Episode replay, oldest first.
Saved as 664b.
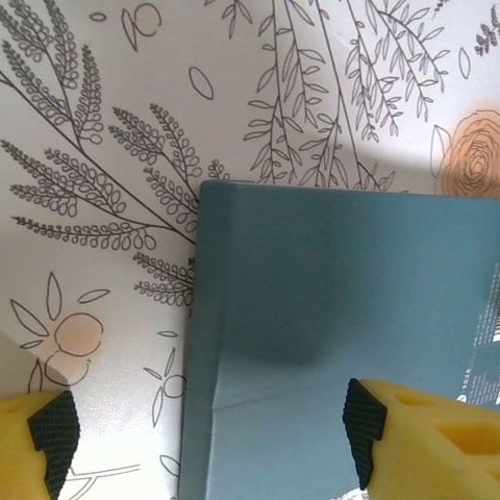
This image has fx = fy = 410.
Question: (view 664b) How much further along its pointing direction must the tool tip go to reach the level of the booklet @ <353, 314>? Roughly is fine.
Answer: Around 18 millimetres forward.

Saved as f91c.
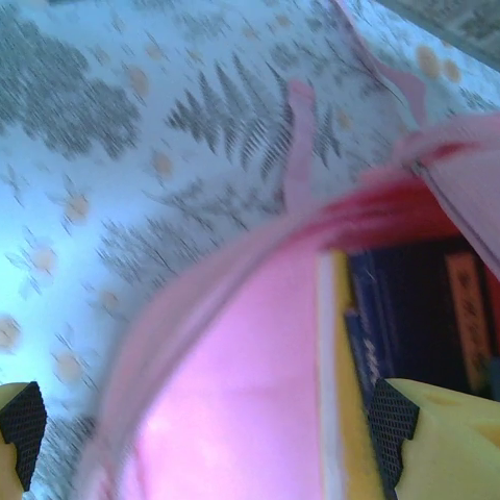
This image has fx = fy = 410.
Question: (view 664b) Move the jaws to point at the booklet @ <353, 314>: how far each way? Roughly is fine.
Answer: Translate 38 millimetres to the right and 11 millimetres up.

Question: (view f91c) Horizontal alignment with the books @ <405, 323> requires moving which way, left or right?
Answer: Going by the photo, right.

